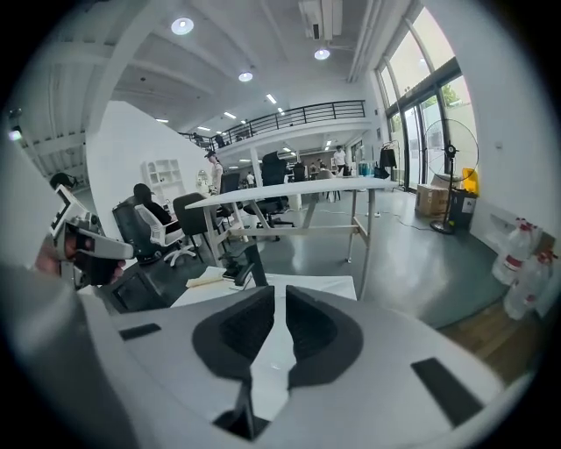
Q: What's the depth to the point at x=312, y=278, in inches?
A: 16.7 in
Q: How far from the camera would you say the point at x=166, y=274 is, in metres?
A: 1.278 m
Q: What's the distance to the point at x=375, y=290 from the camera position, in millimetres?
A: 758 mm
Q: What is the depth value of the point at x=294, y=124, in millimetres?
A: 4790 mm
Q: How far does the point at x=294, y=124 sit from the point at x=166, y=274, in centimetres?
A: 620.0 cm
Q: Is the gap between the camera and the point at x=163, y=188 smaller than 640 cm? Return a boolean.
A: true
